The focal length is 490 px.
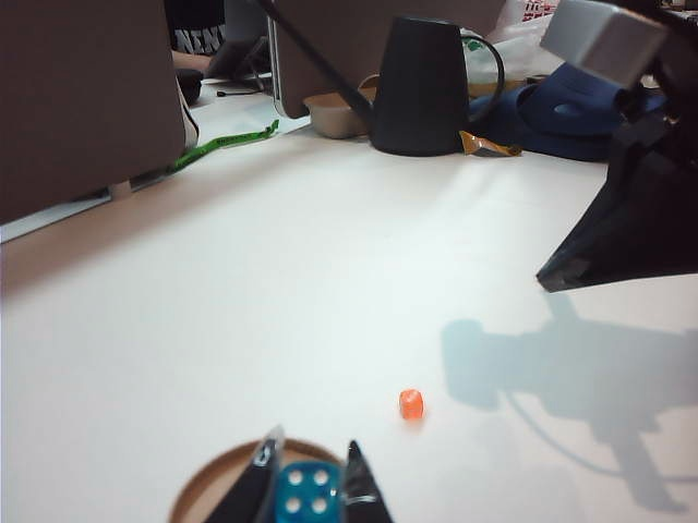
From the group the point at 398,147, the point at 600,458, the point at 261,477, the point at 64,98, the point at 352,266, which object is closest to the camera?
the point at 261,477

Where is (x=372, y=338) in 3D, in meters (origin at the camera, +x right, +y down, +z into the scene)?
(0.010, 0.053, 0.344)

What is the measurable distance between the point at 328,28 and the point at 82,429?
703 millimetres

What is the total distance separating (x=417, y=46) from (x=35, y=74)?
43.4 cm

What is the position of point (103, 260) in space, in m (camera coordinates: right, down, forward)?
(-0.226, -0.002, 0.442)

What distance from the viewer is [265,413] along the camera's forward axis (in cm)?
28.5

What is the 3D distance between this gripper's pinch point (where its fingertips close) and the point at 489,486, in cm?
18.1

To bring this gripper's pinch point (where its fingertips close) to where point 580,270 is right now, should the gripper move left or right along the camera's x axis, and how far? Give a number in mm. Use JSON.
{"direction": "right", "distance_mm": 119}

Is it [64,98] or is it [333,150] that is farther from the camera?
[333,150]

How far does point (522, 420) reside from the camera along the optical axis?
28.0 centimetres

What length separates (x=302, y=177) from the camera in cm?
62.8

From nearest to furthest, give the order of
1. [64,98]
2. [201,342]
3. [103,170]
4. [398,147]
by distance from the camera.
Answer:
[201,342]
[64,98]
[103,170]
[398,147]

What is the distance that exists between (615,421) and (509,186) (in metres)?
0.363

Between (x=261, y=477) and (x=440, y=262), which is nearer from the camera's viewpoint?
(x=261, y=477)

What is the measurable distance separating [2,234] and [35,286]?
0.122 metres

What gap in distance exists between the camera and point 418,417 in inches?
11.07

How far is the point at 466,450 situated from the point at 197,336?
19.6cm

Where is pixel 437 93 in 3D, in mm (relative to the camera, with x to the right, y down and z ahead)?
(107, -229, 669)

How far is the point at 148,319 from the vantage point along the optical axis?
1.198 ft

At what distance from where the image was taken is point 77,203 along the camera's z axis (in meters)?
0.553

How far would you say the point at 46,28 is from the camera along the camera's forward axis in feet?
1.442

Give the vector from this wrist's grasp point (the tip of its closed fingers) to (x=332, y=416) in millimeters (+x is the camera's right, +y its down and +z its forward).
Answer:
(-6, 50, 188)

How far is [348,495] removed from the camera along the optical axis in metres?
0.080

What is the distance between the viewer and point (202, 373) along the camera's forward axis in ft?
1.034

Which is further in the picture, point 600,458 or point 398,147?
point 398,147

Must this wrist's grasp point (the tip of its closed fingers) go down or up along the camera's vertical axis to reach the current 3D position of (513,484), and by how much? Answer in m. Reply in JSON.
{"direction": "down", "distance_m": 0.071}

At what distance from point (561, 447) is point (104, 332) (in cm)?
30.4
